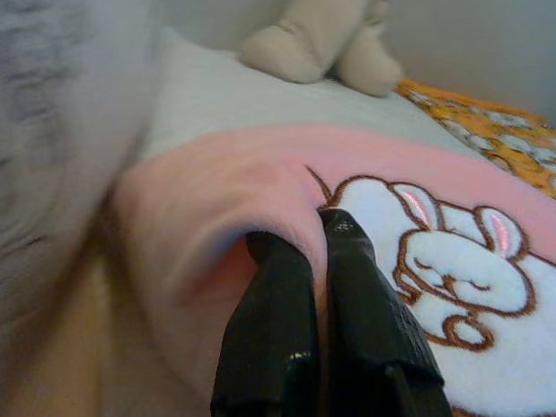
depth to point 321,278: 2.8 inches.
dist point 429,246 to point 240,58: 36.0 inches.
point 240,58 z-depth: 36.8 inches.
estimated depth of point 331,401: 2.5 inches.
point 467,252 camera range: 5.0 inches.
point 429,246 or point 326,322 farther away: Point 429,246.
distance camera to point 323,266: 2.9 inches.
